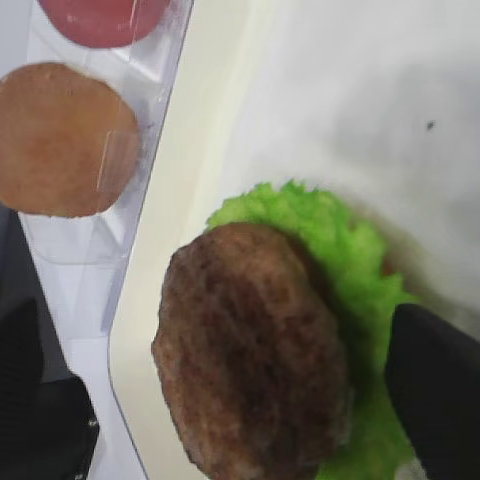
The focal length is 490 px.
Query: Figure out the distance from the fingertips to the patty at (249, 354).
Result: About 2.7 centimeters
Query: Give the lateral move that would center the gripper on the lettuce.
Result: Right by 3.7 centimeters
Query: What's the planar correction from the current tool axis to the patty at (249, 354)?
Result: Right by 0.9 centimeters; down by 2.1 centimeters
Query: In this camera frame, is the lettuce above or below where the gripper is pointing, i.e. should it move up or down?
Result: Up
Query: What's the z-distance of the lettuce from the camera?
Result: About 14.1 centimeters
